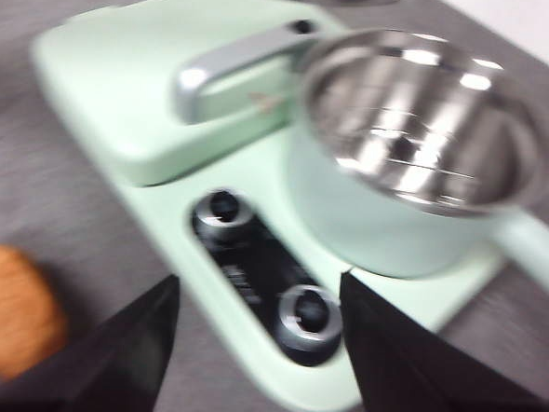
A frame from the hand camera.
left/right distance from the fingertips to the dials at (266, 281)
Answer in a sentence. -> The lateral move that lines the hand up with the dials at (266, 281) is 0.4 cm to the right.
In gripper-forward terms, how far away is the dials at (266, 281) from the tips? Answer in a sentence. -> Along where the gripper points, the separation between its tips and the dials at (266, 281) is 12.4 cm.
